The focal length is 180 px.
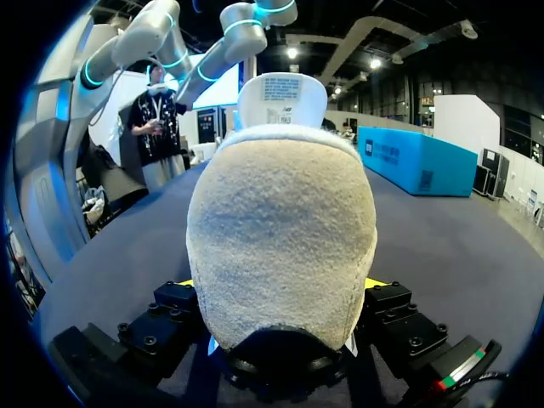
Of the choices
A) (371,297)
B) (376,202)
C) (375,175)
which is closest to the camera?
(371,297)

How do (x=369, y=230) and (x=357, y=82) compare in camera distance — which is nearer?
(x=369, y=230)

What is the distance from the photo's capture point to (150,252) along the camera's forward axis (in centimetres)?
17.2

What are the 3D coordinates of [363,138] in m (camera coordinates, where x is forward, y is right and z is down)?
(0.563, 0.286, -0.252)

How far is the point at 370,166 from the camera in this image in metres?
0.535

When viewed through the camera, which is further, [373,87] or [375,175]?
[373,87]

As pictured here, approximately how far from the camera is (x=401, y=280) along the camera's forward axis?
0.440 ft

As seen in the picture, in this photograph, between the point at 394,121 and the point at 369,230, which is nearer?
the point at 369,230

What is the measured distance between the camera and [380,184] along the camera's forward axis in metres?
0.396

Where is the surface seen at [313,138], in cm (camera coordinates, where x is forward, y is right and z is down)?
(5.1, 0.9, -2.1)

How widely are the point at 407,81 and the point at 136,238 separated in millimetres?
7825

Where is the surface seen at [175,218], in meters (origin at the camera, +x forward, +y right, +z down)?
(0.253, -0.176, 0.016)

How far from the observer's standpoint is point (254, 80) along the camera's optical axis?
0.375 feet

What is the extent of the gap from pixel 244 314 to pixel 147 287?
14.8cm

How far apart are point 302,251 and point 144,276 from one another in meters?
0.185

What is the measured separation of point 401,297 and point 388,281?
0.087 meters

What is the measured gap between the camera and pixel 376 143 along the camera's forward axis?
1.548 feet

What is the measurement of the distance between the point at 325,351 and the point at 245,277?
0.125 ft

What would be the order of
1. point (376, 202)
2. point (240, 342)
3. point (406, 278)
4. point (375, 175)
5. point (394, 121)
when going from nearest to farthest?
point (240, 342), point (406, 278), point (376, 202), point (375, 175), point (394, 121)

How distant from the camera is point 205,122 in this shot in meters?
4.023

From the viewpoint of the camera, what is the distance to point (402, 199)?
0.312 m

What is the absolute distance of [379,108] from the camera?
5.432m

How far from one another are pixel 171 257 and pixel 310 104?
212 millimetres
